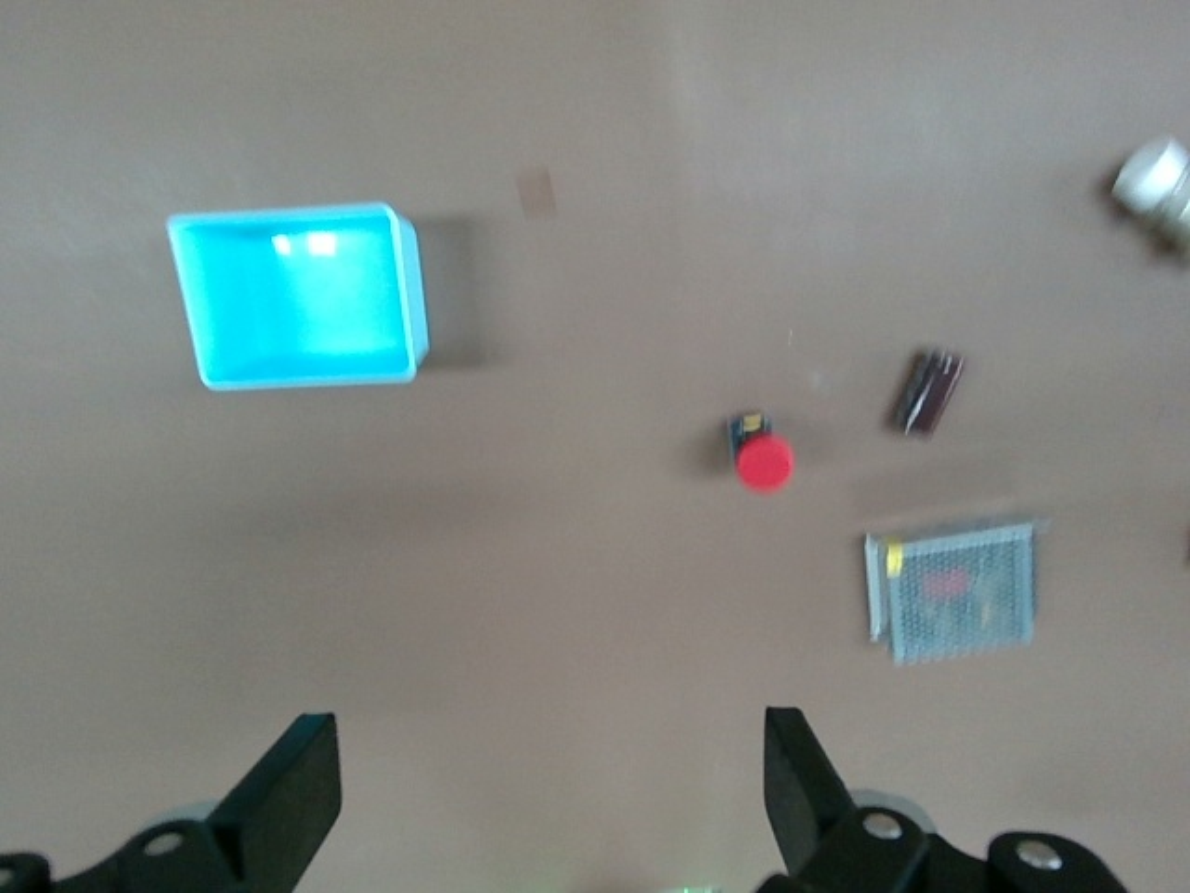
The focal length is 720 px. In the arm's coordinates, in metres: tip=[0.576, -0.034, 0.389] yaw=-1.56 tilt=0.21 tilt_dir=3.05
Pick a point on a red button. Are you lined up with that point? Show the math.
Red button: pixel (766, 456)
Going straight down, the gripper lands at: (598, 380)
Offset right in the picture ≈ 0.116 m
Offset up in the picture ≈ -0.039 m
Picture right, in the arm's axes = (cos(yaw), sin(yaw)) = (cos(-1.56), sin(-1.56)) = (0.011, -1.000)
Picture up, in the arm's axes = (-sin(yaw), cos(yaw)) = (1.000, 0.011)
Move = offset right × picture right + offset up × picture up = 0.116 × (0.011, -1.000) + (-0.039) × (1.000, 0.011) = (-0.038, -0.116) m
New position = tip + move = (0.576, -0.034) + (-0.038, -0.116) = (0.538, -0.150) m
Length of the move = √((-0.038)² + (-0.116)²) = 0.122 m
Lined up (within 0.02 m)? 0.122 ≥ 0.02, so no
